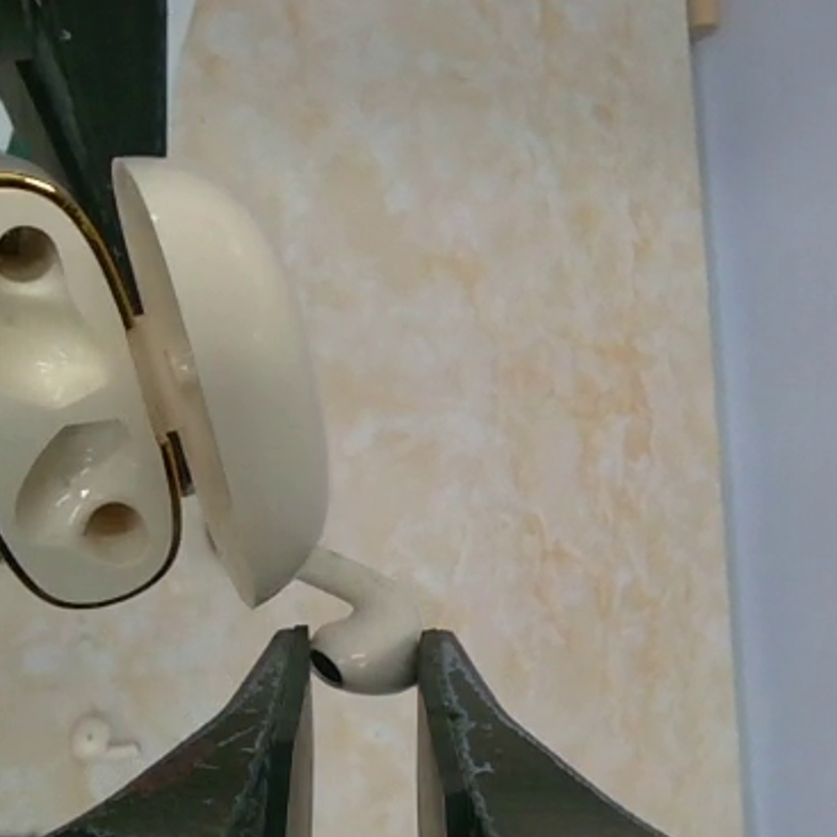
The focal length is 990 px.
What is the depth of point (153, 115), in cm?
12.0
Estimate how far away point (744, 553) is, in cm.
69.5
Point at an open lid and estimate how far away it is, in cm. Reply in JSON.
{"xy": [229, 391], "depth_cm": 10.2}
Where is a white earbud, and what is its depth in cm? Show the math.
Position in the image: (370, 635)
Edge pixels: (320, 628), (418, 607)
Size in pixels = sqrt((418 - 320)**2 + (628 - 607)**2) = 100 px
Physical size ~ 1.5 cm
Depth = focal length * physical size / size in pixels = 990 * 1.5 / 100 = 14.8 cm
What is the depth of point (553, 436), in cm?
58.3
